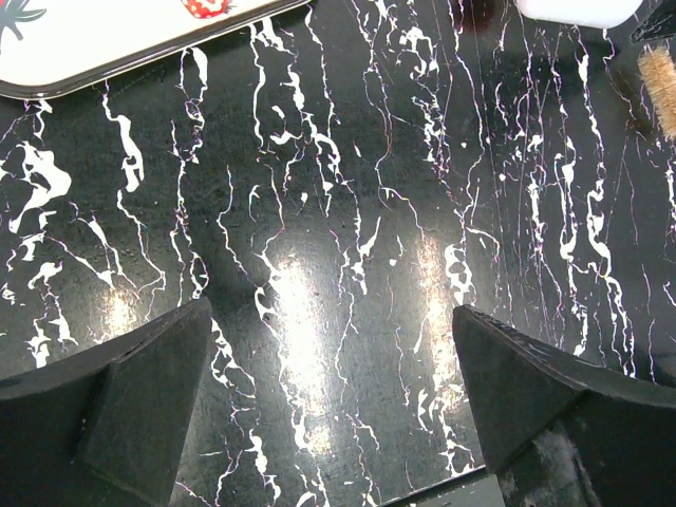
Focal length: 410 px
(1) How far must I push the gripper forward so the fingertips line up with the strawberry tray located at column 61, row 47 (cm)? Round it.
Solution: around 19 centimetres
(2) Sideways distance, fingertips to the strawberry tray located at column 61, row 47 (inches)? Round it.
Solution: left by 7 inches
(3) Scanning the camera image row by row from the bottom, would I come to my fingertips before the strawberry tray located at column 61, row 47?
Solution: yes
